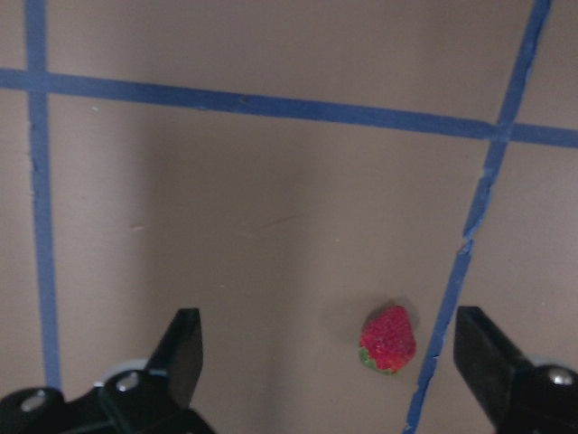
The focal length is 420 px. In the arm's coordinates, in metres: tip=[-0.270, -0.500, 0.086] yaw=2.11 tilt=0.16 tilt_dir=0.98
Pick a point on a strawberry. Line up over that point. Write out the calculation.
Strawberry: at (388, 339)
Going straight down, the gripper lands at: (309, 234)
Error right in the image ≈ 0.042 m
Error up in the image ≈ -0.058 m
Image right, in the arm's axes = (cos(yaw), sin(yaw)) = (cos(2.11), sin(2.11)) = (-0.513, 0.858)
Image up, in the arm's axes = (-sin(yaw), cos(yaw)) = (-0.858, -0.513)
Move = error right × image right + error up × image up = 0.042 × (-0.513, 0.858) + (-0.058) × (-0.858, -0.513) = (0.028, 0.066) m
New position = tip + move = (-0.270, -0.500) + (0.028, 0.066) = (-0.242, -0.434) m
Length of the move = √(0.028² + 0.066²) = 0.072 m
Lined up to begin with (within 0.02 m)? 0.072 ≥ 0.02, so no
